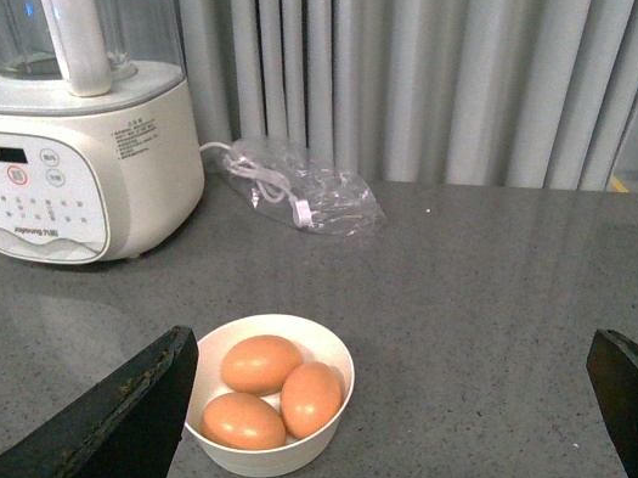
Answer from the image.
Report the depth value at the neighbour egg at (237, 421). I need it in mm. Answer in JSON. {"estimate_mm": 297}
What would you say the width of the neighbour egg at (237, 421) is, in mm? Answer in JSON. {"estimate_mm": 50}
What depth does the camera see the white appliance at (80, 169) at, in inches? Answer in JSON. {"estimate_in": 16.6}
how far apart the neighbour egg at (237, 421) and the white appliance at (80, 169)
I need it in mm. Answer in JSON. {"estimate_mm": 269}
